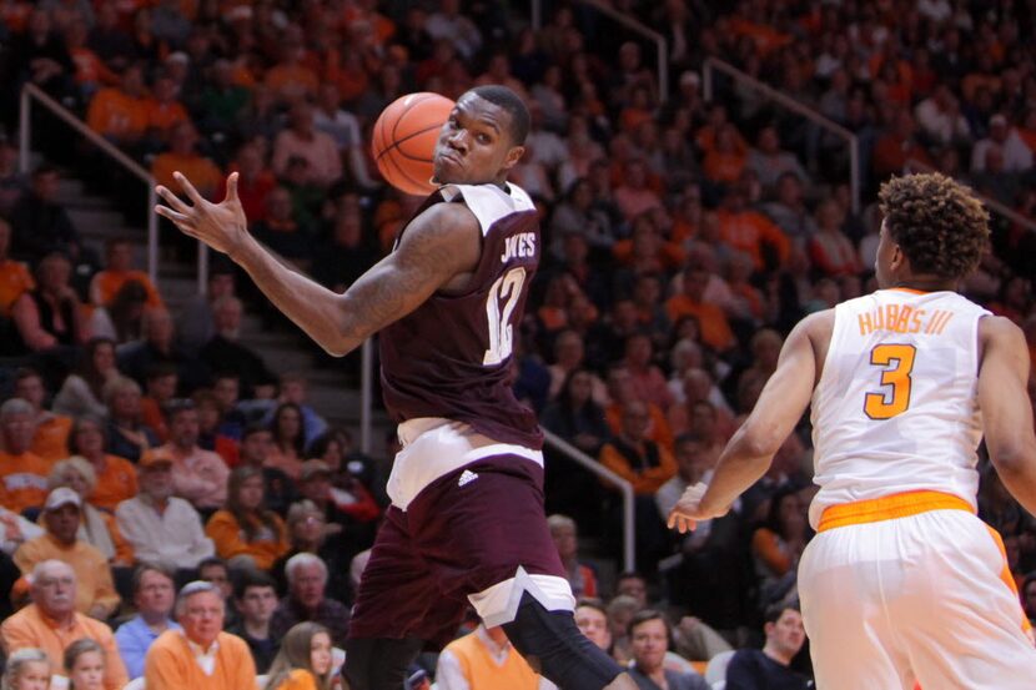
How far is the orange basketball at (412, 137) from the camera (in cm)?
602.3
